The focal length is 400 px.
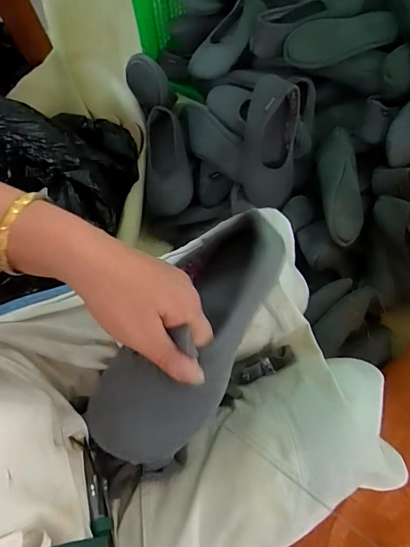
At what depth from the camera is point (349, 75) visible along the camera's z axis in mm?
828

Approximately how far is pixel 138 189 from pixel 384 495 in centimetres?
67.1

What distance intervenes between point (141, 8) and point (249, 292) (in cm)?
79.6

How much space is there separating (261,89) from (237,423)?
62.3 cm

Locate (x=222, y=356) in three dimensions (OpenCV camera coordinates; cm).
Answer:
(1.3, 6.2, 29.8)

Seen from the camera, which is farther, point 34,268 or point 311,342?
point 311,342

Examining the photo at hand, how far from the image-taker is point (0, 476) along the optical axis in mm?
241

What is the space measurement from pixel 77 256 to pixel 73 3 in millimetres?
1199

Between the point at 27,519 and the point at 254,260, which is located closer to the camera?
the point at 27,519

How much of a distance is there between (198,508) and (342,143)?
2.185 feet

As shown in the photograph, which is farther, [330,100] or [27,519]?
[330,100]

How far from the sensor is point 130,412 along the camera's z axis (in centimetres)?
29.1

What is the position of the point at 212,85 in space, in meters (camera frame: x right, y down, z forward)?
(0.017, -0.405, 0.859)

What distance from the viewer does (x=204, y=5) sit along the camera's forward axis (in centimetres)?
90.0

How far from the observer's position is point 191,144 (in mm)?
858

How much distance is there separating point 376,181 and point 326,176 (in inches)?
4.92

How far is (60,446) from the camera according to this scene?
29.1cm

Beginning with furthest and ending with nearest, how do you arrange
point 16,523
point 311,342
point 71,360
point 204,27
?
point 204,27, point 311,342, point 71,360, point 16,523

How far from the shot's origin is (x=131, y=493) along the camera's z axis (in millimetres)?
362

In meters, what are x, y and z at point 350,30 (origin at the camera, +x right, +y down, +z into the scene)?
(0.296, -0.493, 0.810)

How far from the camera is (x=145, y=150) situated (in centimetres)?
85.1

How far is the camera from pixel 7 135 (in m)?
0.611

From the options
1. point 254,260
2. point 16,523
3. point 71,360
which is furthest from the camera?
point 71,360
